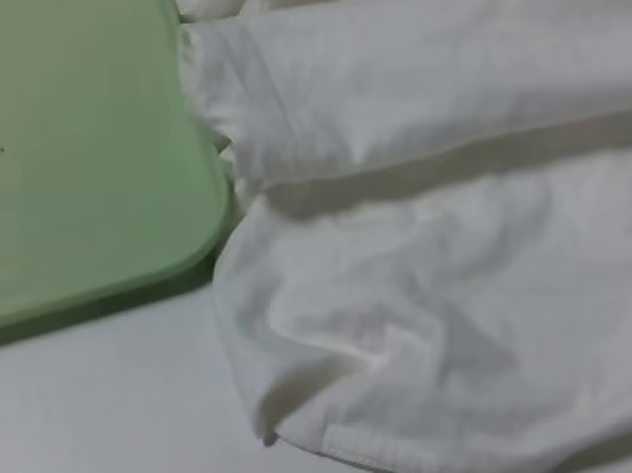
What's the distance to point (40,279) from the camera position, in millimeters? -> About 425mm from the camera.
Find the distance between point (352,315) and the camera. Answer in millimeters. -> 410mm.
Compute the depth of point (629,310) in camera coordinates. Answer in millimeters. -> About 403mm.
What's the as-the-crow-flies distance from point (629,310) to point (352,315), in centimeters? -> They're about 10.2cm apart.
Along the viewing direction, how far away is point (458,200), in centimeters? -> Its depth is about 43.4cm.
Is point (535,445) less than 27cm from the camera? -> no
